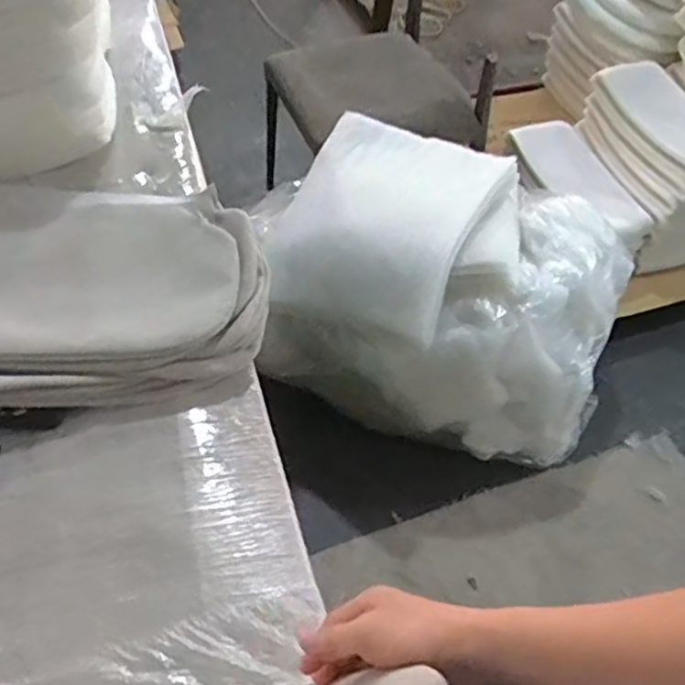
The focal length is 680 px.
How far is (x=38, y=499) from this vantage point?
691 mm

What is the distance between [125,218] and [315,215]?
0.561 m

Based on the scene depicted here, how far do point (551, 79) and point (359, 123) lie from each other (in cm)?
109.8

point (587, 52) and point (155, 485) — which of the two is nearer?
point (155, 485)

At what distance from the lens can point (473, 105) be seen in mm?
1687

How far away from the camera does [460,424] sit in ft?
4.807

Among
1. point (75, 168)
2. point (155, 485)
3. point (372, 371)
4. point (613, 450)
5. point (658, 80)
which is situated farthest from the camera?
point (658, 80)

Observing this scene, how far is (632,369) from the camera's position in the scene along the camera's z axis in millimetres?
1688

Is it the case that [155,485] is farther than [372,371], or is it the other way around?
[372,371]

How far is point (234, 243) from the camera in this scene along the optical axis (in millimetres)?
842

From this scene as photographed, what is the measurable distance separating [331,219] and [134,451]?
2.544 ft

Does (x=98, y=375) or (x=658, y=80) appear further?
(x=658, y=80)

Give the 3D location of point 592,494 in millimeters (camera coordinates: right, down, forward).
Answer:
(573, 350, 1550)

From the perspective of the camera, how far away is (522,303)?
132.2 centimetres

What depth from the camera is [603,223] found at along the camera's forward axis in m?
1.505

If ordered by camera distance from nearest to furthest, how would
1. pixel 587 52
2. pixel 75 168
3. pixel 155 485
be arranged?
pixel 155 485
pixel 75 168
pixel 587 52

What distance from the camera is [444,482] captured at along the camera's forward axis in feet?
5.132

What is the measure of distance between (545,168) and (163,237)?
1364 mm

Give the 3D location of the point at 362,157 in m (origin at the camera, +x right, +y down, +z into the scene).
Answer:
(0.044, -0.412, 1.499)

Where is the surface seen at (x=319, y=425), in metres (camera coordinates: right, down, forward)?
(-0.057, 0.201, 1.635)

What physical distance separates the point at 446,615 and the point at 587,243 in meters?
1.126

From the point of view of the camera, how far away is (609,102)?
5.991 feet

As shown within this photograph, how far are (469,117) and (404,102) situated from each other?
174 mm
